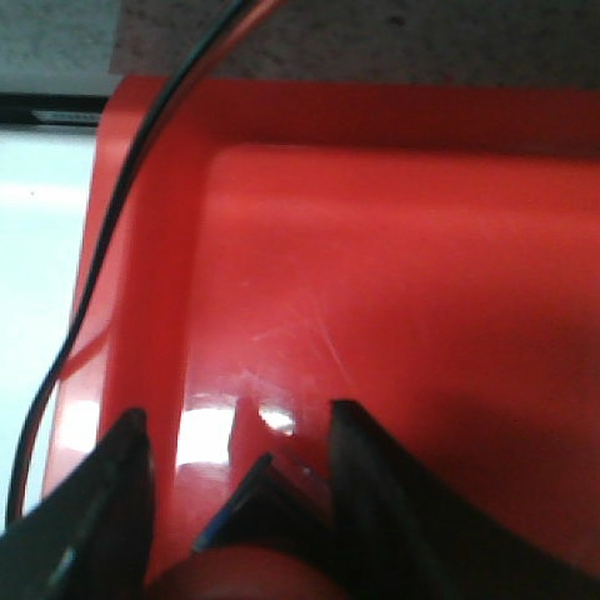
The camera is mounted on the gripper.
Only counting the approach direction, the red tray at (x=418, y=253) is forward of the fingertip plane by 7 centimetres.
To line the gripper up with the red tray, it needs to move 5 centimetres to the right.
